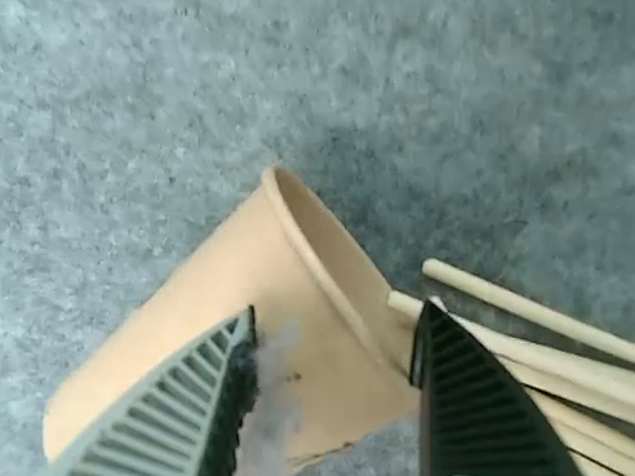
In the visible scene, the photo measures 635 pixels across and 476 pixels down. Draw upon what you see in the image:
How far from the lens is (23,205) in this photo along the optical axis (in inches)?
6.67

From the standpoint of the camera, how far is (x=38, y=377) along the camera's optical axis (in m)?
0.178

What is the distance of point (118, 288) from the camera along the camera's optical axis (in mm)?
173

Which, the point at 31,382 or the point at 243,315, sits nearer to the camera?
the point at 243,315

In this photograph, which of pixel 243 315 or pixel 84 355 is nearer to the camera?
pixel 243 315

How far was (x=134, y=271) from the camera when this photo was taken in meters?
0.172

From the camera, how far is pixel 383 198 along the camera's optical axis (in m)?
0.168

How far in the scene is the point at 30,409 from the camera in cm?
18.0

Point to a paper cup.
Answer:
[222,290]

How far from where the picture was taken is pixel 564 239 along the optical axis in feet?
0.554

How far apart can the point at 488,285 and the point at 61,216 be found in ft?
0.409

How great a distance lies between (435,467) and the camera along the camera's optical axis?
3.33 inches

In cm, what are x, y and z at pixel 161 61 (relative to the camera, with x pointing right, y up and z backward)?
(-4.3, 4.9, -16.3)

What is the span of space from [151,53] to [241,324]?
86mm

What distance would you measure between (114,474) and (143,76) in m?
0.113

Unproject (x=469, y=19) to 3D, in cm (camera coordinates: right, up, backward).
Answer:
(4.1, 5.8, -15.9)

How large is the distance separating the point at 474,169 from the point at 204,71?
80 mm
